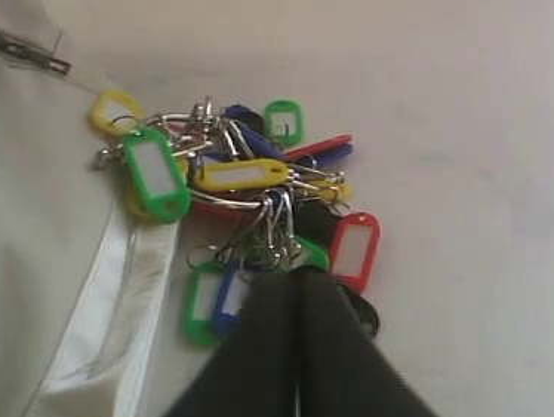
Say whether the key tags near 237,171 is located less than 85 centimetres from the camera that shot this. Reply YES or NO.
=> YES
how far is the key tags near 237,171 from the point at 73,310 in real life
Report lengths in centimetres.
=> about 12.1 centimetres
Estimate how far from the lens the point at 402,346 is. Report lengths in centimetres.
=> about 32.0 centimetres
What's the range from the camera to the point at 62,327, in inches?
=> about 10.7 inches
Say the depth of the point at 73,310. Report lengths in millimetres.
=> about 279 millimetres
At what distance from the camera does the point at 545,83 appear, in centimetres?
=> about 47.9 centimetres
